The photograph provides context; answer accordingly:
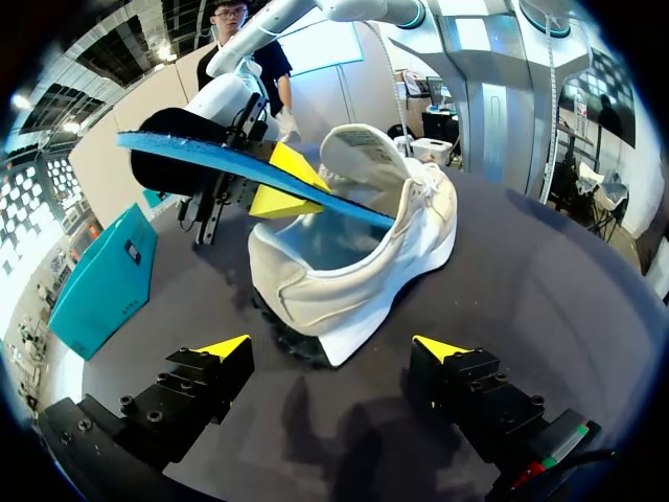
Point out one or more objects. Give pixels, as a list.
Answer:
- tongue (361, 152)

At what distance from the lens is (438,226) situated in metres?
0.202

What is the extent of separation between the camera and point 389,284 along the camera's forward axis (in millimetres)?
180

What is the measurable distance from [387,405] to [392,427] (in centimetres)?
2.0

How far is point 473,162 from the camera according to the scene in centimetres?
60.7

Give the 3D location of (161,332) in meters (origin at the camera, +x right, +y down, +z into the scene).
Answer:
(-0.262, 0.116, 0.248)

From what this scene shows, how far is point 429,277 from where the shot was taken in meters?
0.222

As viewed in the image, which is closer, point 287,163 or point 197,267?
point 287,163

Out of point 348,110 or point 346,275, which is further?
point 348,110

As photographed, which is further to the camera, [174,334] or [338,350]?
[174,334]

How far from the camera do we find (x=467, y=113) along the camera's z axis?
0.515m

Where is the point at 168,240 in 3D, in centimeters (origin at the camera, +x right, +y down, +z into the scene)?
(-44.8, -4.4, 48.3)

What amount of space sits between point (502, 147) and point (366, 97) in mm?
2293

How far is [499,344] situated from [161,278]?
1.788ft

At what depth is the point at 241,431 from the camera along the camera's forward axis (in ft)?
0.459

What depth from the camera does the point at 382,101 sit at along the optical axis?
2.232 m

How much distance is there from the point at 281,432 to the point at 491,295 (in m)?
0.236

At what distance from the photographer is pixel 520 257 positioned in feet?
0.656
